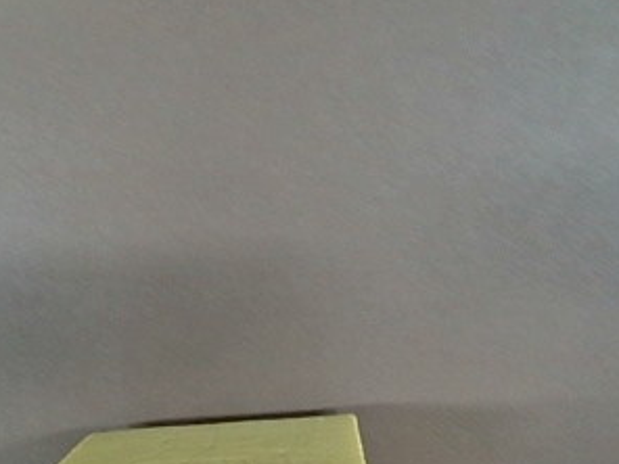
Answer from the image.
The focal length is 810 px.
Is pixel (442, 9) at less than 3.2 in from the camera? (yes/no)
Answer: no
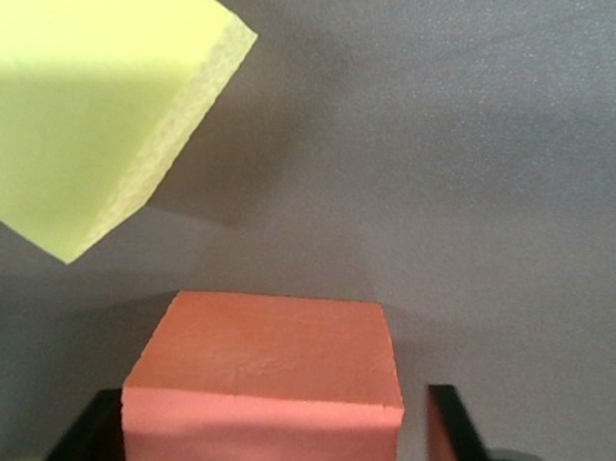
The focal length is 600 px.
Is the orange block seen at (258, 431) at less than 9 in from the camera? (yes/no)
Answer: yes
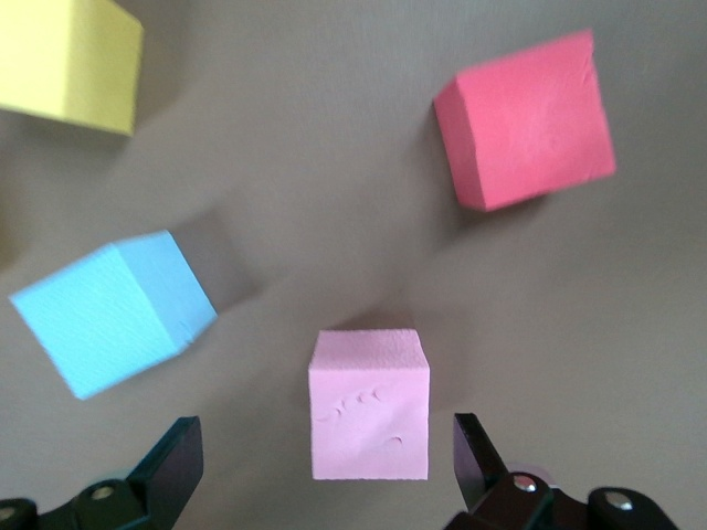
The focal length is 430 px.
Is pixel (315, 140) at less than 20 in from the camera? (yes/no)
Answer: yes
